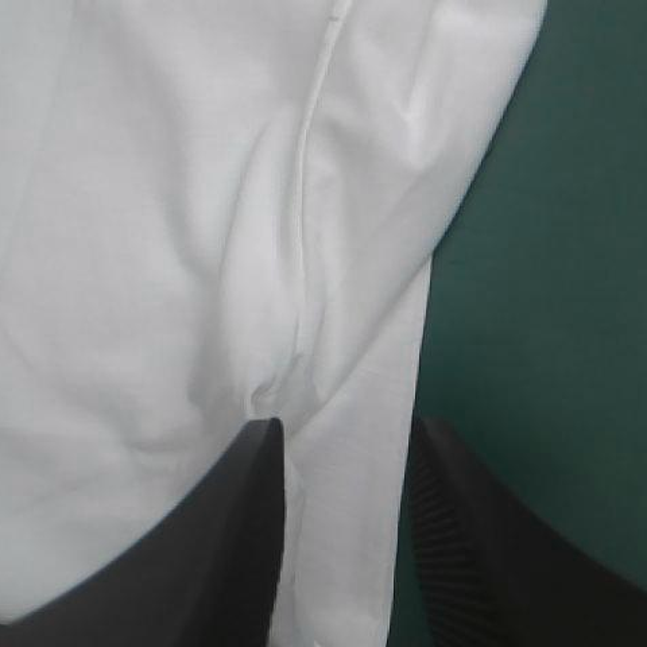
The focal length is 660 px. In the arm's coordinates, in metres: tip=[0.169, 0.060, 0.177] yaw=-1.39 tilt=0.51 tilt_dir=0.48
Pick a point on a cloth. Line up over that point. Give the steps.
Cloth: pixel (181, 205)
Where the gripper would land: (383, 428)
Error right in the image ≈ -0.071 m
Error up in the image ≈ 0.073 m
Image right, in the arm's axes = (cos(yaw), sin(yaw)) = (cos(-1.39), sin(-1.39)) = (0.180, -0.984)
Image up, in the arm's axes = (-sin(yaw), cos(yaw)) = (0.984, 0.180)
Move = error right × image right + error up × image up = -0.071 × (0.180, -0.984) + 0.073 × (0.984, 0.180) = (0.059, 0.083) m
Target = tip + move = (0.169, 0.060) + (0.059, 0.083) = (0.228, 0.143) m
Length of the move = √(0.059² + 0.083²) = 0.102 m
Already lined up (within 0.02 m)? 0.102 ≥ 0.02, so no
